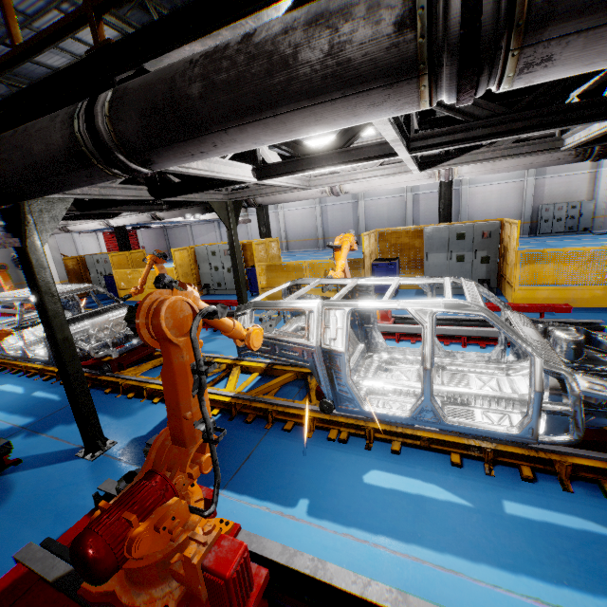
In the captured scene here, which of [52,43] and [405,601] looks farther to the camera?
[52,43]

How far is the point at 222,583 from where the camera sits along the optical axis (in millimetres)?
1868

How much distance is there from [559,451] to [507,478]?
583 mm

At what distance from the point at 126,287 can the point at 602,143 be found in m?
16.2

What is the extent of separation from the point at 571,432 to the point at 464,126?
3.16 meters

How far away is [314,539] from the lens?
2.77 metres

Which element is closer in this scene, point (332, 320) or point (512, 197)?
point (332, 320)

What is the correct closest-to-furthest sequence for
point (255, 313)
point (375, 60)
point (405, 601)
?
point (375, 60), point (405, 601), point (255, 313)

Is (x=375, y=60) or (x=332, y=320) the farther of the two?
(x=332, y=320)

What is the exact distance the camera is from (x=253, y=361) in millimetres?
5984

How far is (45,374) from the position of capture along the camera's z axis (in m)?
6.85

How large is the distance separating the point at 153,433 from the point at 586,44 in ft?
18.0

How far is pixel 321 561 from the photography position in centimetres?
223

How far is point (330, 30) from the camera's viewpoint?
1.20m

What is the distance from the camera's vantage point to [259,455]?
3848 millimetres

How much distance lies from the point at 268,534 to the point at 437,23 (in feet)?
12.2

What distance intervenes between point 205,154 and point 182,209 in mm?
6423

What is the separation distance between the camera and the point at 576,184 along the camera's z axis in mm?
20656

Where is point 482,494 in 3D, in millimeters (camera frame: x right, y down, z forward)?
(1780, 1903, 3021)

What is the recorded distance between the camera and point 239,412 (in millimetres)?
4805

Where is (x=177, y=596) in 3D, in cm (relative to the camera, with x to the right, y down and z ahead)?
(-84, 195, 203)

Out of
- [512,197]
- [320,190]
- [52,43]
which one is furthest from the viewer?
[512,197]

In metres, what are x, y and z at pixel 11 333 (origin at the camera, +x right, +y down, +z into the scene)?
(-5.61, 0.57, 5.84)
